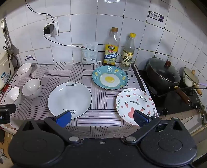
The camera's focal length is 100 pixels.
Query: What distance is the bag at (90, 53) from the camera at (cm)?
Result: 55.2
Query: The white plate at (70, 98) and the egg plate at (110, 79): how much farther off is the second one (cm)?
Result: 10.5
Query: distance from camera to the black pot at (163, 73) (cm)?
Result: 46.5
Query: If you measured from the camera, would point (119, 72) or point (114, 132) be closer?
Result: point (114, 132)
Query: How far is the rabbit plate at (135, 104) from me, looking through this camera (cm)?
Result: 42.3
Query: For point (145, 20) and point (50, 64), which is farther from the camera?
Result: point (50, 64)
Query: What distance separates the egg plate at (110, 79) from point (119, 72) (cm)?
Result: 7.7
